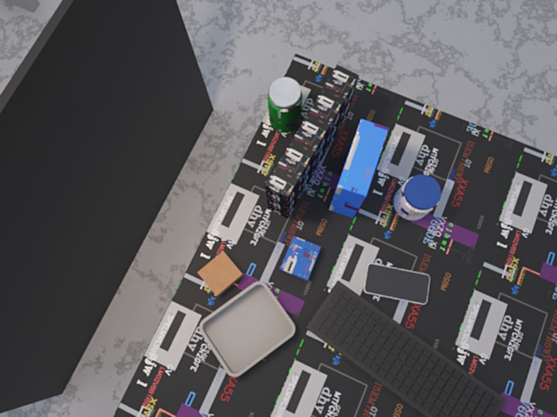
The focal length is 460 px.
Estimate, in the real 3D scene, the distance from the box at [300, 258] to the phone at [397, 283]. Answer in cm. Answer in a sentence. Taking depth into account, the box at [300, 258] and the phone at [397, 283] are 22.9 centimeters apart.
Work out how far the jar at [417, 197] is from the spot at [166, 197]. Answer in cm. Answer in a sentence. The distance of the jar at [417, 197] from the spot at [166, 197] is about 108.2 centimeters.
For this image, determine the depth of the phone at [397, 283]. Answer in cm. Answer in a sentence. The scene depth at the phone at [397, 283] is 105.6 centimeters.
